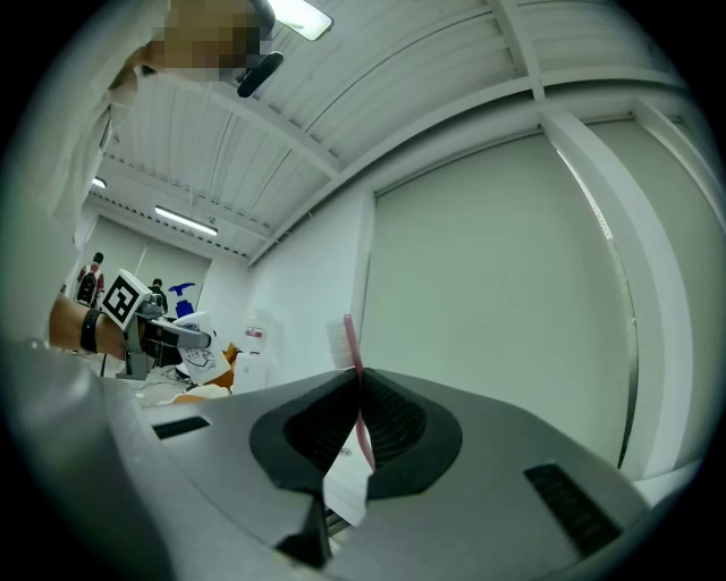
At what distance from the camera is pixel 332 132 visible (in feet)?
4.133

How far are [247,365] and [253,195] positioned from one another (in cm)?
221.5

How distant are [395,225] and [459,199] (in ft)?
1.714

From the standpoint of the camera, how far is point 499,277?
731 millimetres

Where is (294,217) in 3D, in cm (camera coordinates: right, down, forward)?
(-95.0, -95.8, 218.0)

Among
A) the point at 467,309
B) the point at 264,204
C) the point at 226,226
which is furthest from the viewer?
the point at 226,226

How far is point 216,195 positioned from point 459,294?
326.8cm

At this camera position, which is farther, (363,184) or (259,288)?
(259,288)

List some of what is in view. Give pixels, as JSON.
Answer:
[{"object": "pink toothbrush", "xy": [352, 337]}]

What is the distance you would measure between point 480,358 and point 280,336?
1815 mm

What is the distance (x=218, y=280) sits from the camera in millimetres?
3345

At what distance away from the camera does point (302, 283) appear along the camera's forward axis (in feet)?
5.677

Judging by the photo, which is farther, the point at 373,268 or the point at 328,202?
the point at 328,202

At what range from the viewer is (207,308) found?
3063 mm

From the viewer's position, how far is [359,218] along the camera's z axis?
1.393 m

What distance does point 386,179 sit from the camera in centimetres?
144.8

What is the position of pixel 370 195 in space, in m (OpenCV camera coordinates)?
(0.069, -0.873, 1.532)

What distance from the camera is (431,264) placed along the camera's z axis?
1.016 metres
